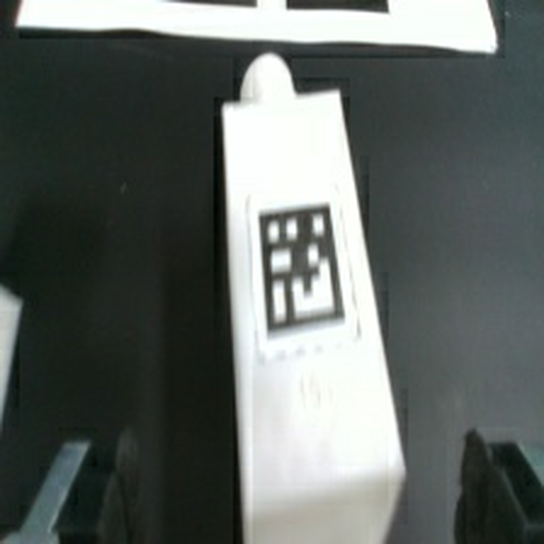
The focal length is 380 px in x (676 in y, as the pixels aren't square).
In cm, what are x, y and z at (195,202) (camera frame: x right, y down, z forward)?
(-3.0, -1.3, 14.1)

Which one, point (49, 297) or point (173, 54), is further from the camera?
point (173, 54)

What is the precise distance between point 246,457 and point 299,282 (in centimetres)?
2.8

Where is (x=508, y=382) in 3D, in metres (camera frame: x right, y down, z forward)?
(0.078, 0.022, 0.129)

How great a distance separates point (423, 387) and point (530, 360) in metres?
0.039

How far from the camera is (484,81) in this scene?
0.170m

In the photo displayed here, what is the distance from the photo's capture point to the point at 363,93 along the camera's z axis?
0.535ft

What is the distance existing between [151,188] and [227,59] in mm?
47

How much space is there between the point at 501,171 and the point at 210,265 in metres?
0.119

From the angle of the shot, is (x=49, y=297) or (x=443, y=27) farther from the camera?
(x=443, y=27)

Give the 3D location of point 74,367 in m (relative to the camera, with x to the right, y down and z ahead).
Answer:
(-0.063, 0.018, 0.120)

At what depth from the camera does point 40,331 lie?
0.123 metres

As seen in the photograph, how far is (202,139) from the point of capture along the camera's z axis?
0.150 m

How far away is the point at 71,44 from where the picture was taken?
15.9 centimetres

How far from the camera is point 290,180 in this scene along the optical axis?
105mm

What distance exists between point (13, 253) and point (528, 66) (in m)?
0.215

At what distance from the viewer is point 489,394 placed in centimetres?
12.7

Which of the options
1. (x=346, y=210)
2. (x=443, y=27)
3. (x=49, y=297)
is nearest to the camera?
(x=346, y=210)

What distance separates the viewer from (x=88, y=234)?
0.441 feet

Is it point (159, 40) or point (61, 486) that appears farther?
point (159, 40)

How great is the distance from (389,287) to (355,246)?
1.65 inches

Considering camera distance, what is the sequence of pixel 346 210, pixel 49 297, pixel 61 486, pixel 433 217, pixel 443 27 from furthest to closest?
pixel 443 27 > pixel 433 217 > pixel 49 297 > pixel 346 210 > pixel 61 486

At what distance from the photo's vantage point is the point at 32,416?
115mm
